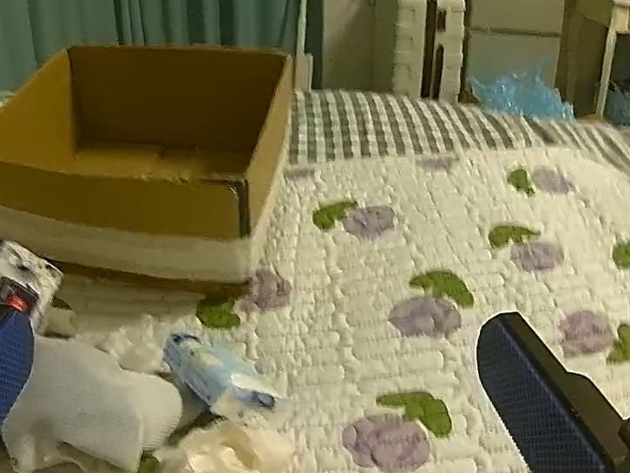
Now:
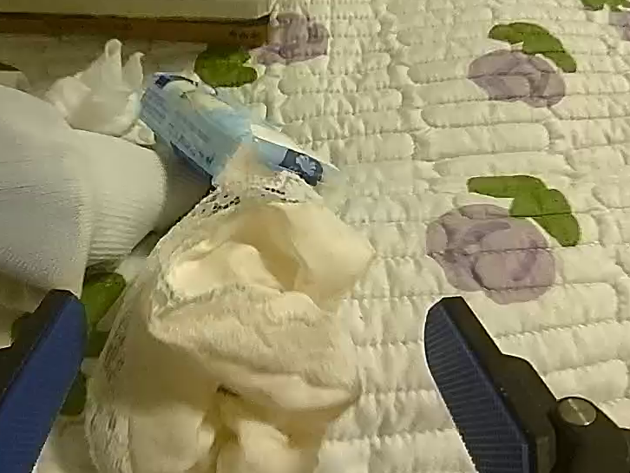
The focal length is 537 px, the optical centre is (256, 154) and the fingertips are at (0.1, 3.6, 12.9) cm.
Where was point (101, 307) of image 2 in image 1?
out of view
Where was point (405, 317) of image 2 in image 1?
out of view
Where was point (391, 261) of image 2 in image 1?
[318, 450]
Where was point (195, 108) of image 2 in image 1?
[199, 363]
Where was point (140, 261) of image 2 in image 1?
[169, 450]
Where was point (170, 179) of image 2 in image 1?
[184, 402]
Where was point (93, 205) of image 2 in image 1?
[143, 421]
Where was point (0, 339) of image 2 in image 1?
out of view
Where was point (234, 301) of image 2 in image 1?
out of view
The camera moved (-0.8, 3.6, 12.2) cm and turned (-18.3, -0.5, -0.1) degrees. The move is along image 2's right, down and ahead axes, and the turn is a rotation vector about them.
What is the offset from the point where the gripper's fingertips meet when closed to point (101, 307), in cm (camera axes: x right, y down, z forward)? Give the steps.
Match in image 1: out of view, so can't triangulate
Depth by eye ~ 15.1 cm
Right of the camera ~ -4.6 cm
Down from the camera ~ 4.6 cm
Offset = (right, down, depth) - fingertips = (-4.6, 4.6, 15.1) - (0.1, 3.6, 12.9) = (-4.7, 1.0, 2.2) cm
If I closed now, would that point be between the fingertips? no
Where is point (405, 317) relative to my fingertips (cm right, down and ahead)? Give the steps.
Match in image 1: out of view, so can't triangulate
Depth by eye ~ 15.7 cm
Right of the camera ~ 4.6 cm
Down from the camera ~ 5.1 cm
Offset = (right, down, depth) - fingertips = (4.6, 5.1, 15.7) - (0.1, 3.6, 12.9) = (4.5, 1.5, 2.8) cm
If I closed now, would that point be between the fingertips? no
